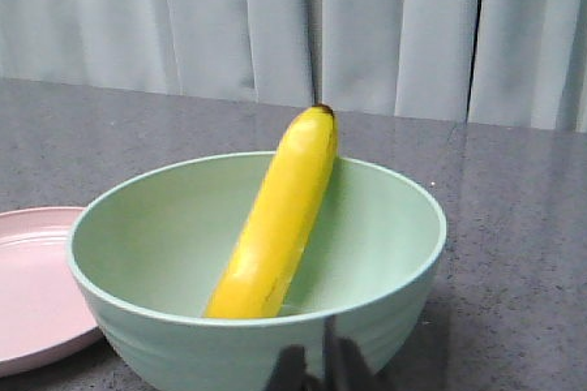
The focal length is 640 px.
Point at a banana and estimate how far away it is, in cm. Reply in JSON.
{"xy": [252, 287], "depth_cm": 36.8}
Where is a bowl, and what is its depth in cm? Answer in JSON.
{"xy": [150, 245], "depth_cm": 40.5}
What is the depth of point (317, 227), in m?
0.436
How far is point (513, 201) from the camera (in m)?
0.596
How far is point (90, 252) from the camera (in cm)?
35.1
